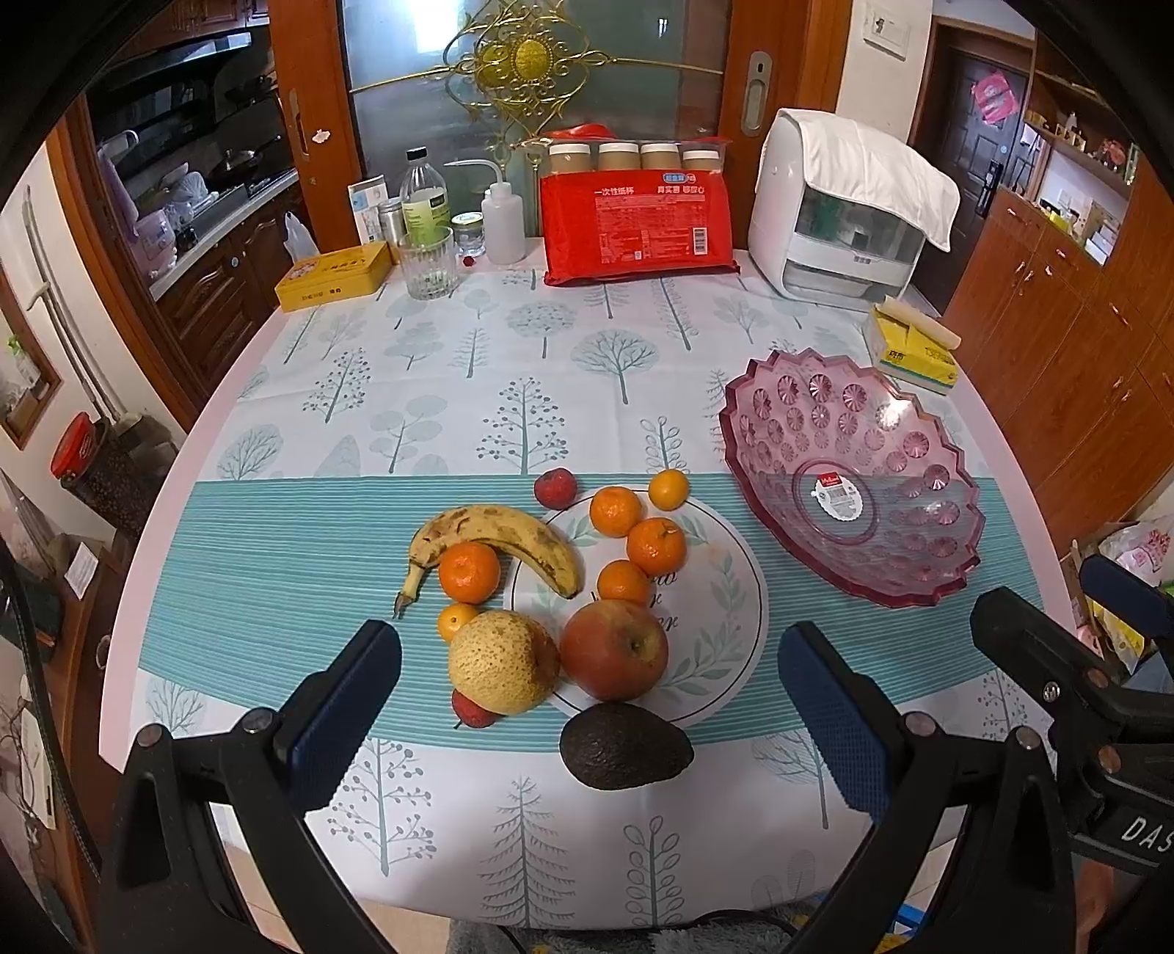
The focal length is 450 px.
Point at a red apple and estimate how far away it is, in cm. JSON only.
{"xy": [615, 650], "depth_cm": 25.4}
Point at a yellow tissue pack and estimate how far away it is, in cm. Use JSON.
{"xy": [914, 345], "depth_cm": 46.1}
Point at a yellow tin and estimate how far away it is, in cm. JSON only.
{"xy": [334, 275], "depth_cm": 54.6}
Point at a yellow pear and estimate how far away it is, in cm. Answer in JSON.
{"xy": [503, 663], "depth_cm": 23.6}
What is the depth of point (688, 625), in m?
0.321
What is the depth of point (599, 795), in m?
0.251
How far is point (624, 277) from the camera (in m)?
0.574
